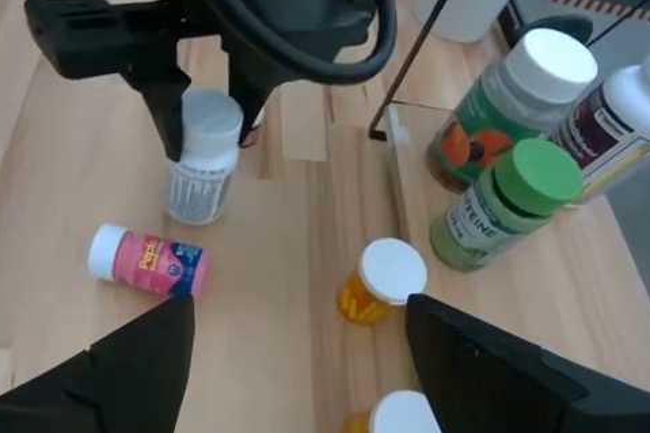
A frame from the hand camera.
To nudge the green bottle located at (528,186) with the gripper, which way should the gripper head, left or right, from the camera's view?
right

To bring the green bottle located at (528,186) toward the smaller white bottle located at (200,175), should the gripper drag it leftward in the image?
yes

If you read the image row by row starting at the bottom edge, which of the smaller white bottle located at (200,175) or the white cap located at (552,68) comes up first?
the smaller white bottle

To shrink the gap between the smaller white bottle located at (200,175) and the small white bottle located at (637,117), which way in the picture should the smaller white bottle located at (200,175) be slid, left or right?
right

Suppose the right side of the image were blacked out. Would the pink bottle located at (160,265) be hidden?
no

If the small white bottle located at (637,117) stays put and the pink bottle located at (160,265) is nudged so they separate, which way is the pink bottle located at (160,265) nudged, right or left, as the camera sees it?
left

